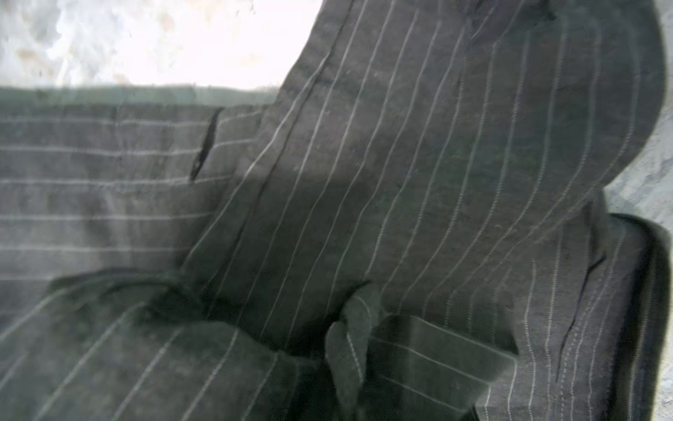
How far off is point 507,97 from whoever took this picture?
[A] 102 mm
[B] 66 mm
[C] 159 mm
[D] 42 mm
Answer: [A] 102 mm
What is the depth value of point 497,57?
[A] 70 mm
[B] 105 mm
Answer: [B] 105 mm
Camera-to-point 347,116 range?
[A] 179 mm
[B] 105 mm
[C] 306 mm
Answer: [B] 105 mm
depth from camera for point 119,73
[A] 117 mm
[B] 60 mm
[C] 31 mm
[D] 16 mm
Answer: [A] 117 mm
